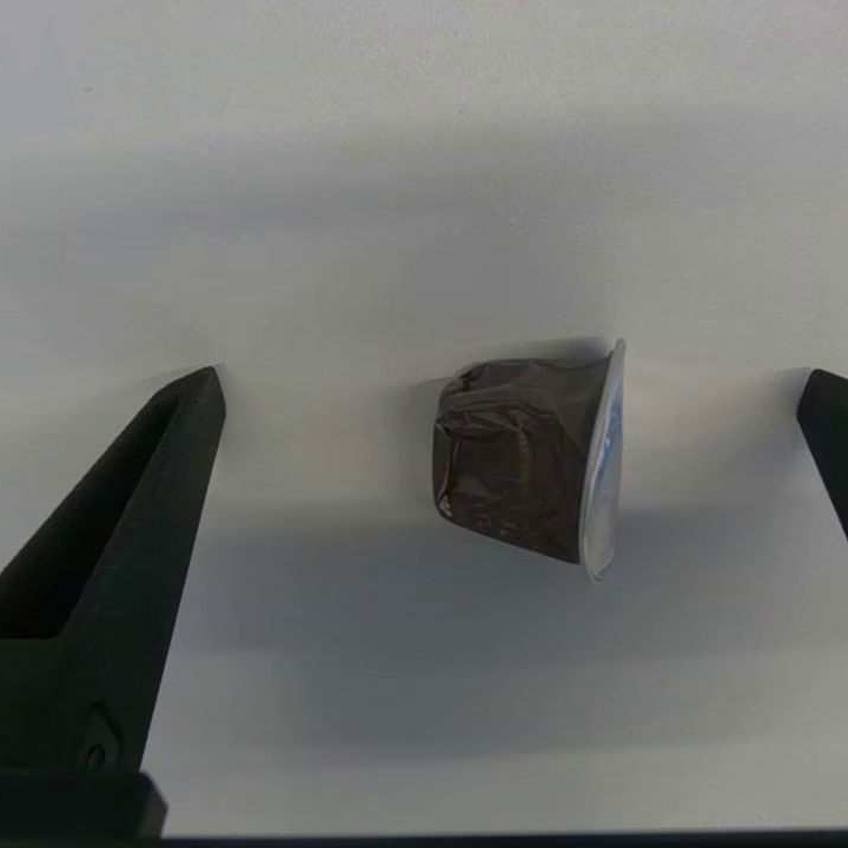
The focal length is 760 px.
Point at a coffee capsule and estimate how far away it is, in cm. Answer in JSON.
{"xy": [531, 459], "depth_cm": 10.8}
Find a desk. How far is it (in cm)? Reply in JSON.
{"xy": [454, 143], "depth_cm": 11.2}
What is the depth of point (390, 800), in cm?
15.2
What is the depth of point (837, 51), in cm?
10.9
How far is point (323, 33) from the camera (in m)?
0.11
